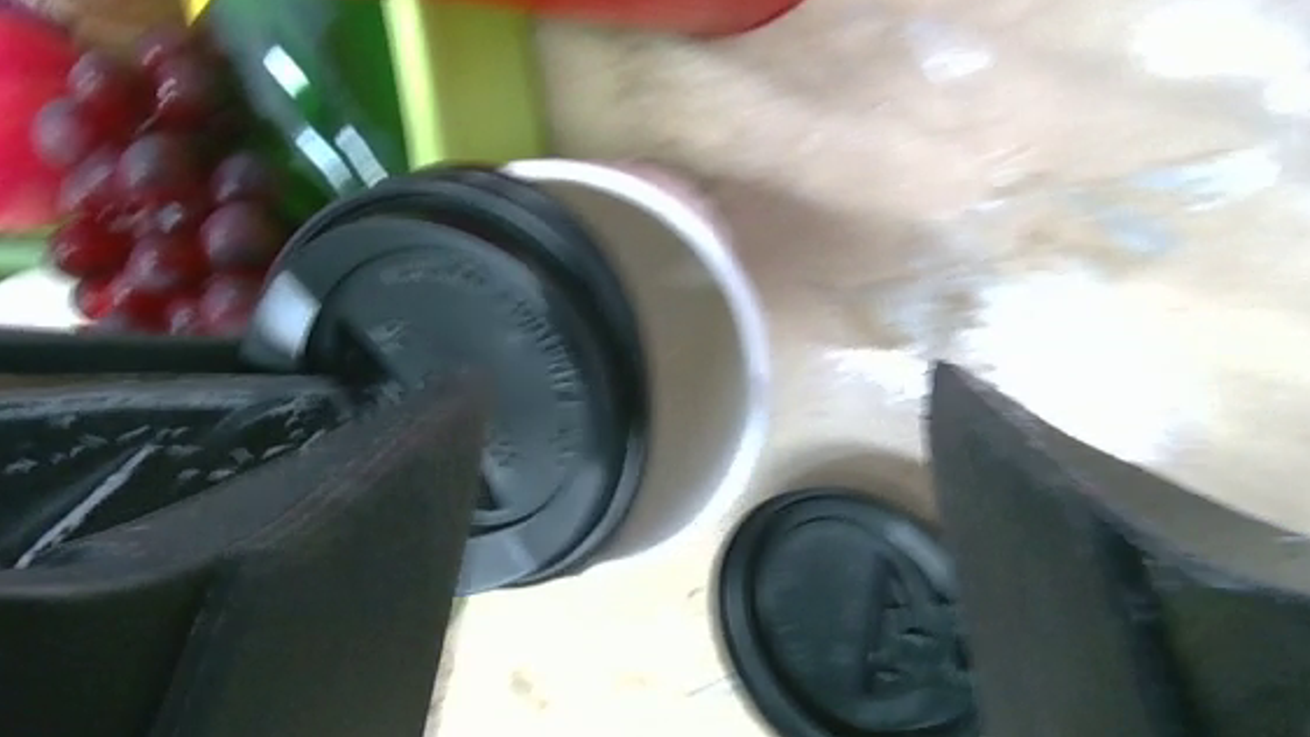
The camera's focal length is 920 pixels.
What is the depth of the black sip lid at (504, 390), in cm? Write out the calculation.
Physical size ≈ 8.2 cm
Opposite edges: (341, 203), (618, 521)
Apparent size = √((618 - 341)² + (521 - 203)²) = 422 px
Distance = focal length × physical size / apparent size = 920 × 8.2 / 422 = 17.9 cm
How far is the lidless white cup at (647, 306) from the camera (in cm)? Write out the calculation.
Physical size ≈ 7.7 cm
Opposite edges: (616, 167), (699, 531)
Apparent size = √((699 - 616)² + (531 - 167)²) = 373 px
Distance = focal length × physical size / apparent size = 920 × 7.7 / 373 = 19.0 cm
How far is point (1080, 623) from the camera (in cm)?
8.7
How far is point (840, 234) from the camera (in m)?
0.273
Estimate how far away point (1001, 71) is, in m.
0.244
